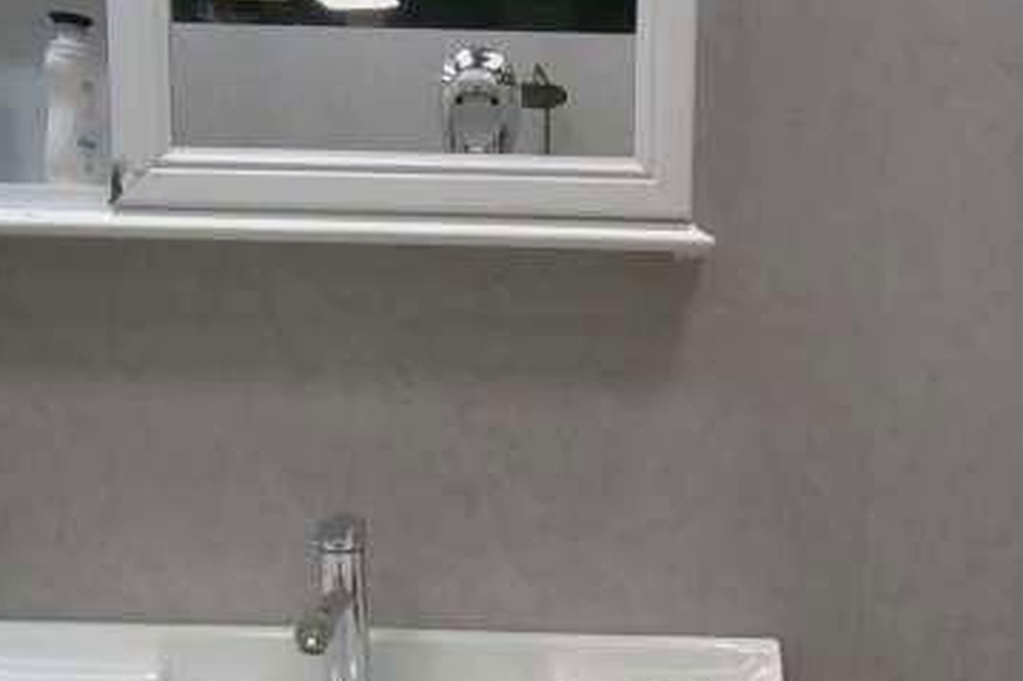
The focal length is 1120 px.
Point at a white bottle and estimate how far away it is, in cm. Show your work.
Pixel: (72, 61)
Endpoints: (71, 12), (76, 180)
Size in pixels = √((76 − 71)² + (180 − 12)²) = 168 px
Physical size ≈ 14.1 cm
Depth = focal length × physical size / size in pixels = 1120 × 14.1 / 168 = 94.0 cm
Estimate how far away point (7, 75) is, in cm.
100.6
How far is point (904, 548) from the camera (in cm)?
107.7
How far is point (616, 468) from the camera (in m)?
1.06
